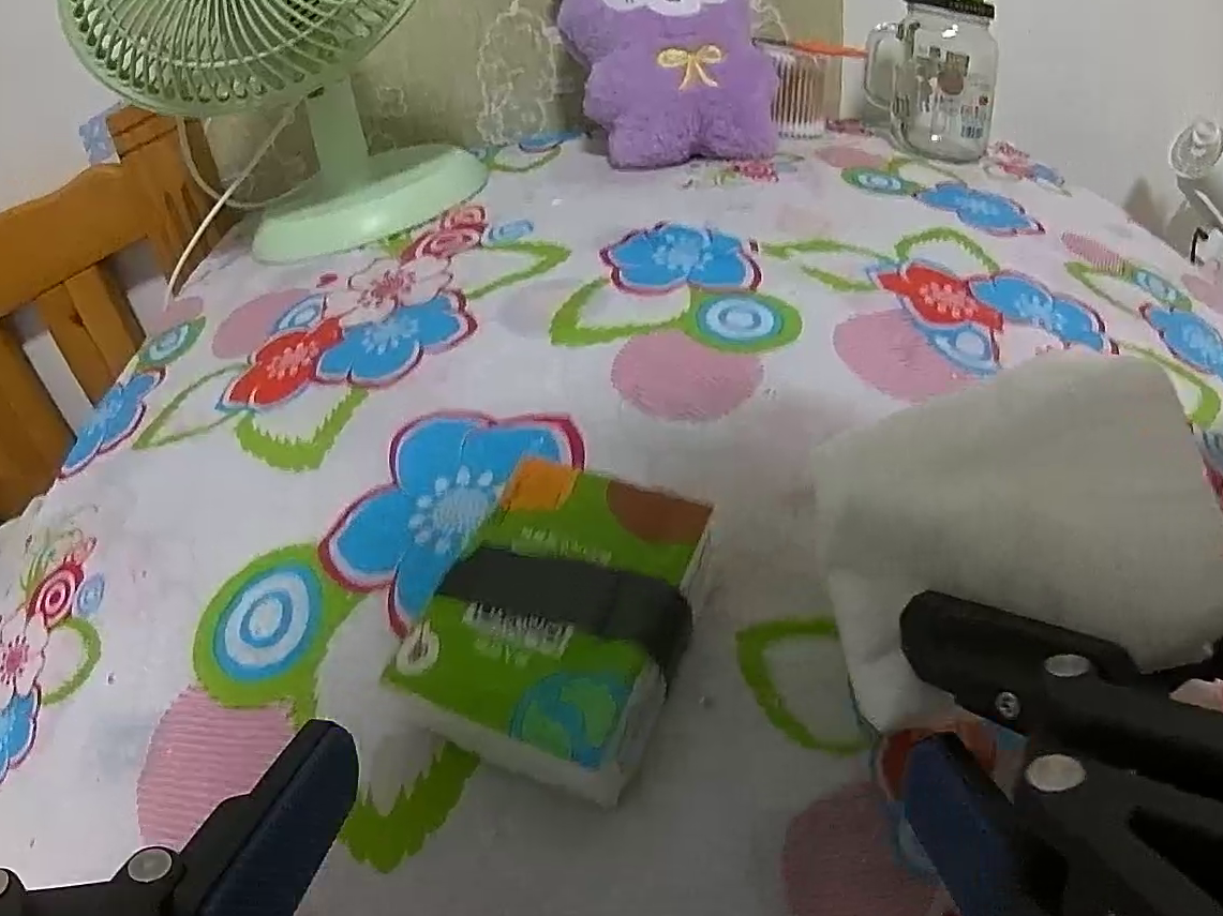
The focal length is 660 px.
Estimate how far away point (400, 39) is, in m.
0.39
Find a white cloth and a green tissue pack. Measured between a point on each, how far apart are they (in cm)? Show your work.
White cloth: at (1050, 493), depth ≈ 9.6 cm
Green tissue pack: at (545, 648), depth ≈ 13.2 cm
Gap in the image plane ≈ 9.4 cm
Depth gap = 13.2 - 9.6 = 3.6 cm
Straight-line distance = √(gap in the image plane² + depth gap²) = √(9.4² + 3.6²) = 10.1 cm
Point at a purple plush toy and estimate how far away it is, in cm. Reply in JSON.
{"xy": [652, 14], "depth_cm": 33.6}
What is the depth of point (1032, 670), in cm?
8.8
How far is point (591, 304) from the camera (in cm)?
26.7
